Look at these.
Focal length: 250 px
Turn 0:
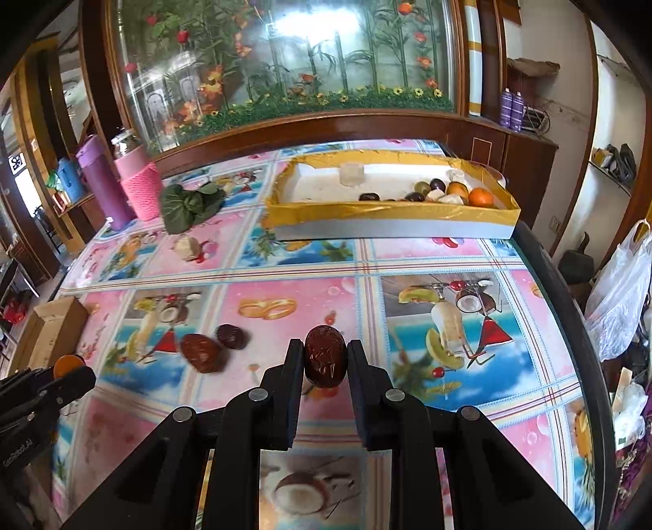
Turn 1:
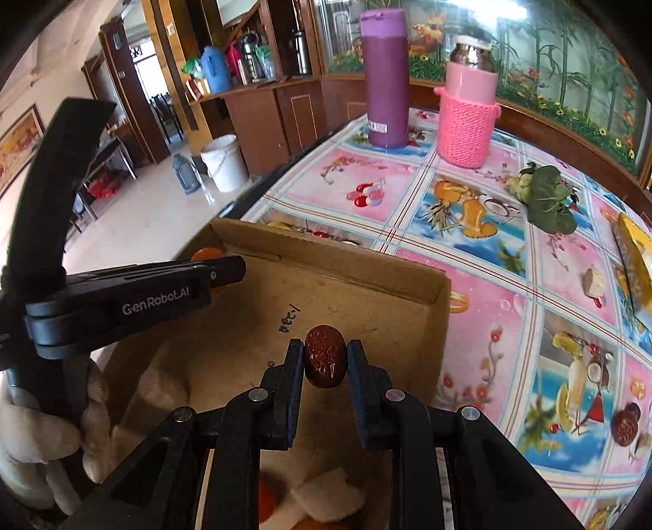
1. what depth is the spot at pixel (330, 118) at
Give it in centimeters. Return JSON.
{"value_cm": 117.7}
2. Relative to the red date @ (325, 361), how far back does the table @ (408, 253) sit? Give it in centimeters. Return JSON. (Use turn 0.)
{"value_cm": 13.4}
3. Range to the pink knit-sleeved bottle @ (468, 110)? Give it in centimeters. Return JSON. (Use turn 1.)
{"value_cm": 21.1}
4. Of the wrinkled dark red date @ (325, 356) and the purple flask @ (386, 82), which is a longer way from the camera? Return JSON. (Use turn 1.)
{"value": "purple flask"}
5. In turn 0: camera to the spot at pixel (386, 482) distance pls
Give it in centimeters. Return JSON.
{"value_cm": 11.2}
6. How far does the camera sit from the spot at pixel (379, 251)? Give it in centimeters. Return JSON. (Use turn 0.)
{"value_cm": 25.2}
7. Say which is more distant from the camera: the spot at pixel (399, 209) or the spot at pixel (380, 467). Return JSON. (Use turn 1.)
{"value": "spot at pixel (399, 209)"}
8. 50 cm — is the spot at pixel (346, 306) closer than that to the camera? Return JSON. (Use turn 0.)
{"value": true}
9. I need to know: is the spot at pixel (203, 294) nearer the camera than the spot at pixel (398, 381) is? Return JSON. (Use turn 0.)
{"value": false}
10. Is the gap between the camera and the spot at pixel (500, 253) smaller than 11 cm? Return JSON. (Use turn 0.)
{"value": false}
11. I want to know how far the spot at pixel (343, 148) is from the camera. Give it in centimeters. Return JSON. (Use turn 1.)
{"value_cm": 32.9}
